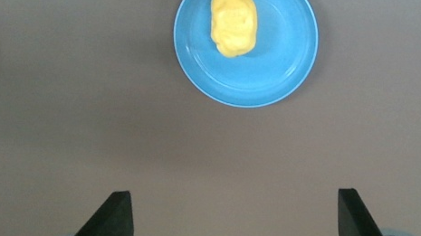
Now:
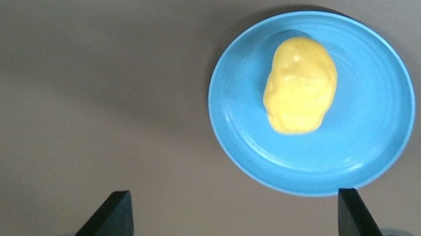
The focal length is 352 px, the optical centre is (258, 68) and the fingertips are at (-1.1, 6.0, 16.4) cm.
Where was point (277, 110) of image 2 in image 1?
[220, 38]
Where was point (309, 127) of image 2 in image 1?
[245, 46]
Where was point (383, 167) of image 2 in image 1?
[308, 68]
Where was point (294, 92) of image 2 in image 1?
[227, 21]
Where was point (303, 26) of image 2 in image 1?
out of view
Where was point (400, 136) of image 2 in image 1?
[313, 42]
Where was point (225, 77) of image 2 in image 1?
[184, 31]
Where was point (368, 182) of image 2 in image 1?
[301, 82]
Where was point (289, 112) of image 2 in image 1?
[228, 37]
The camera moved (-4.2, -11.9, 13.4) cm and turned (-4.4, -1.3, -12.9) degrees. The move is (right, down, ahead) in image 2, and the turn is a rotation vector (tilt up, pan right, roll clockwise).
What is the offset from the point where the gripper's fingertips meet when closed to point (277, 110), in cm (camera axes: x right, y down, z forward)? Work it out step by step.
Match in image 1: (220, 38)
Lens distortion: small
With the camera's turn undone = (220, 38) rotated by (4.4, 1.3, 12.9) degrees = (238, 4)
Parallax in y = 4 - 110 = -106 px
Pixels from centre = 4 - 68 = -64 px
Depth = (focal length · move down - pixels from centre · move ahead) / parallax = (352 · (-11.9) - (-64) · 13.4) / (-106) = (-4188.8 - (-857.6)) / (-106) = -3331.2 / (-106) = 31.4 cm
Right of the camera = (x - centre x) · depth / focal length = (277 - 258) · 31.4 / 352 = 1.7 cm
Down from the camera = (y - centre y) · depth / focal length = (110 - 68) · 31.4 / 352 = 3.7 cm
Offset = (right, down, depth) - fingertips = (1.7, 3.7, 31.4) - (-1.1, 6.0, 16.4) = (2.8, -2.3, 15.0) cm
Is that point where the fingertips would close? no
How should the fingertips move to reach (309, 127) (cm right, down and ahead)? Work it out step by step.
Match in image 1: (245, 46)
Lens distortion: small
With the camera's turn undone = (245, 46) rotated by (4.4, 1.3, 12.9) degrees = (261, 17)
Parallax in y = 17 - 127 = -110 px
Pixels from centre = 17 - 68 = -51 px
Depth = (focal length · move down - pixels from centre · move ahead) / parallax = (352 · (-11.9) - (-51) · 13.4) / (-110) = (-4188.8 - (-683.4)) / (-110) = -3505.4 / (-110) = 31.9 cm
Right of the camera = (x - centre x) · depth / focal length = (309 - 258) · 31.9 / 352 = 4.6 cm
Down from the camera = (y - centre y) · depth / focal length = (127 - 68) · 31.9 / 352 = 5.3 cm
Offset = (right, down, depth) - fingertips = (4.6, 5.3, 31.9) - (-1.1, 6.0, 16.4) = (5.7, -0.7, 15.5) cm
Is that point where the fingertips would close? no
